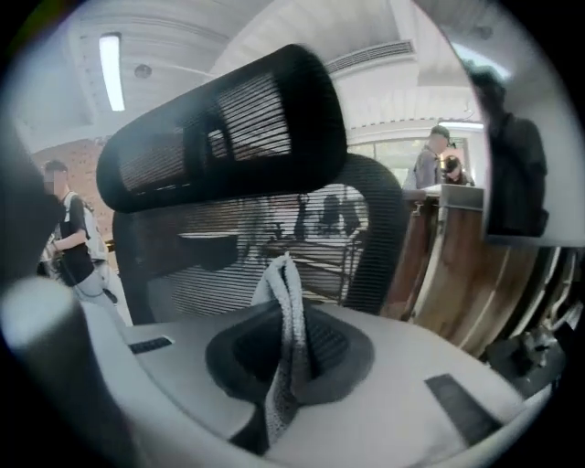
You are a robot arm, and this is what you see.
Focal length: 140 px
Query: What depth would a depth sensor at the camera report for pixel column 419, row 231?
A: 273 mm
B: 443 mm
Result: B
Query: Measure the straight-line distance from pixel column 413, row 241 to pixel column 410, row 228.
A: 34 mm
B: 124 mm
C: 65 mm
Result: C
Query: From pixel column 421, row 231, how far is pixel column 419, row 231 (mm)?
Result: 13 mm.
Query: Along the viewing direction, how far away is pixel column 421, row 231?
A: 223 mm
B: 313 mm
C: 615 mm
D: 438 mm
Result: D
